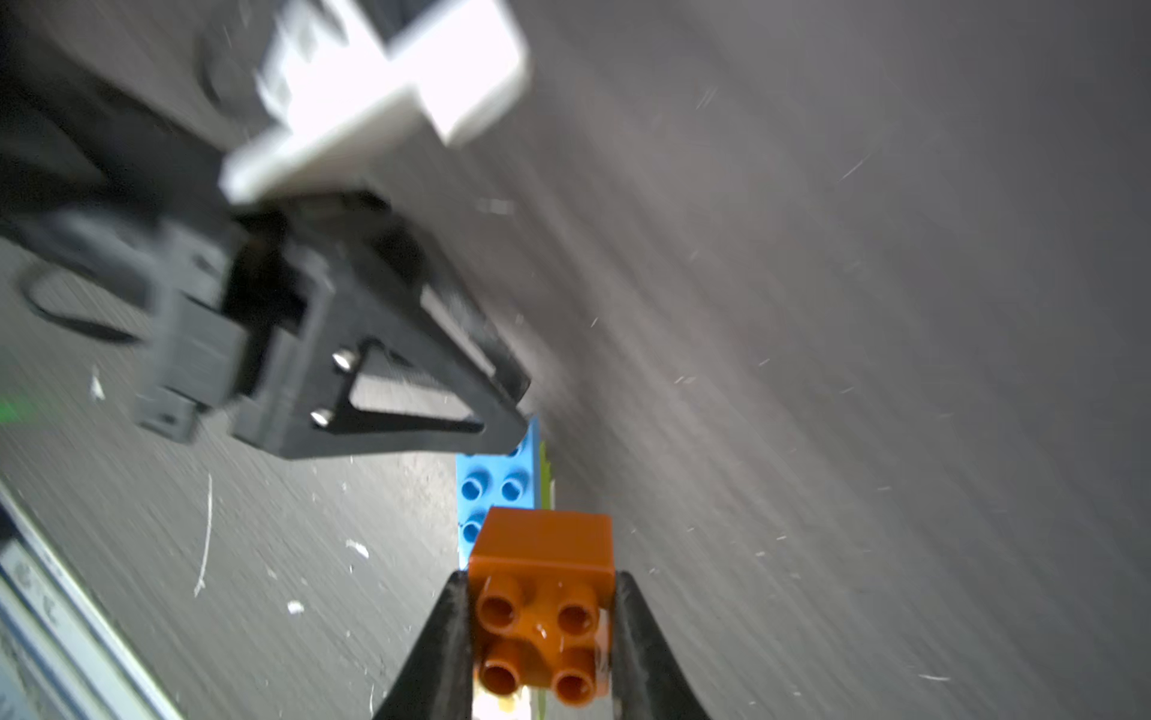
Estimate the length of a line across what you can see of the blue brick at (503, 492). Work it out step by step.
Physical span ≈ 3.2 cm
Edge pixels: (457, 493), (540, 492)
Span in the image = √((540 − 457)² + (493 − 492)²) = 83 px
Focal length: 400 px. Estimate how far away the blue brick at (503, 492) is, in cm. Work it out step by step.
Distance = focal length × physical span / span in the image = 400 × 3.2 / 83 = 15.4 cm
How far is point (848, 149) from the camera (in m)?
0.206
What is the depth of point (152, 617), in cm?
27.3
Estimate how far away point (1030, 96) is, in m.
0.195
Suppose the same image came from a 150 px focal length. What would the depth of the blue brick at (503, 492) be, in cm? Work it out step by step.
Distance = focal length × physical span / span in the image = 150 × 3.2 / 83 = 5.8 cm
